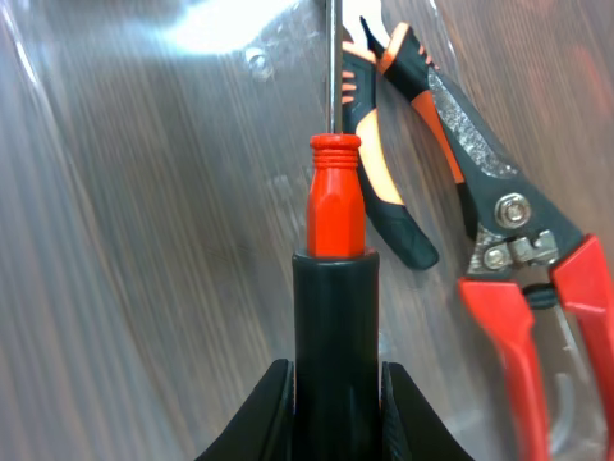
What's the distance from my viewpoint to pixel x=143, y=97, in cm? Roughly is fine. That's 16 centimetres.
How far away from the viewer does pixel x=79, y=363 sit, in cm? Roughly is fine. Maybe 15 centimetres.
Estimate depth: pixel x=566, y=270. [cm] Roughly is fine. 14 centimetres.
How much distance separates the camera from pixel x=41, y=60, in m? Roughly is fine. Roughly 0.16 metres from the viewpoint.
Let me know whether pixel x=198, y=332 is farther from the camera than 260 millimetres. no
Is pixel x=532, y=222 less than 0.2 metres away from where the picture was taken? yes
